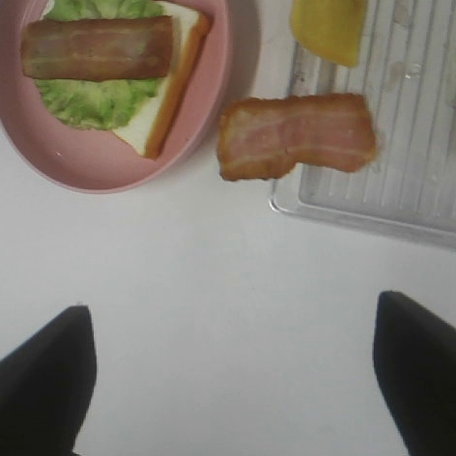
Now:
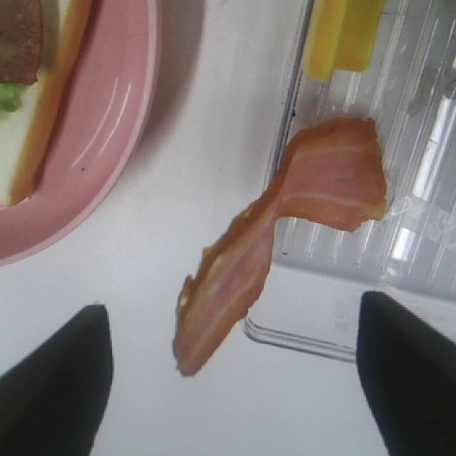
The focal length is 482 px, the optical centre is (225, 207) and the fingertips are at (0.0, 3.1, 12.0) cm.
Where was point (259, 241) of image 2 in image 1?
[275, 130]
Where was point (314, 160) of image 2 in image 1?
[324, 121]
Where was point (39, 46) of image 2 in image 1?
[169, 57]
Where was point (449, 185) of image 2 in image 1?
[420, 138]
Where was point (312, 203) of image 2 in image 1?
[326, 153]
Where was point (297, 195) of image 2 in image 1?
[315, 146]
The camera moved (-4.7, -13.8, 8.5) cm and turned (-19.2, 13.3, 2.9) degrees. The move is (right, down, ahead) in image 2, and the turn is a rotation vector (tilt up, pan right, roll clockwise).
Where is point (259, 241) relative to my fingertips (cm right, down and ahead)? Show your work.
In image 1: (275, 130)
Lens distortion: small
Corrected for the turn = (275, 130) rotated by (19.2, -13.3, -2.9) degrees = (152, -54)
Shift in y = -54 - 241 = -295 px
Pixels from centre = -54 - 207 = -261 px
Depth = (focal length × move down - pixels from centre × move ahead) / shift = (482 × (-13.8) - (-261) × 8.5) / (-295) = (-6651.6 - (-2218.5)) / (-295) = -4433.1 / (-295) = 15.0 cm
Right of the camera = (x - centre x) × depth / focal length = (259 - 225) × 15.0 / 482 = 1.1 cm
Down from the camera = (y - centre y) × depth / focal length = (241 - 207) × 15.0 / 482 = 1.1 cm
From the fingertips = (right, down, depth) - fingertips = (1.1, 1.1, 15.0) - (0.0, 3.1, 12.0) = (1.1, -2.0, 3.0) cm
Between the fingers? no
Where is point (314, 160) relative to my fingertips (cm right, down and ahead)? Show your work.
In image 1: (324, 121)
Lens distortion: small
Corrected for the turn = (324, 121) rotated by (19.2, -13.3, -2.9) degrees = (206, -63)
Shift in y = -63 - 160 = -223 px
Pixels from centre = -63 - 207 = -270 px
Depth = (focal length × move down - pixels from centre × move ahead) / shift = (482 × (-13.8) - (-270) × 8.5) / (-223) = (-6651.6 - (-2295)) / (-223) = -4356.6 / (-223) = 19.5 cm
Right of the camera = (x - centre x) × depth / focal length = (314 - 225) × 19.5 / 482 = 3.6 cm
Down from the camera = (y - centre y) × depth / focal length = (160 - 207) × 19.5 / 482 = -1.9 cm
From the fingertips = (right, down, depth) - fingertips = (3.6, -1.9, 19.5) - (0.0, 3.1, 12.0) = (3.6, -5.0, 7.5) cm
Between the fingers? no
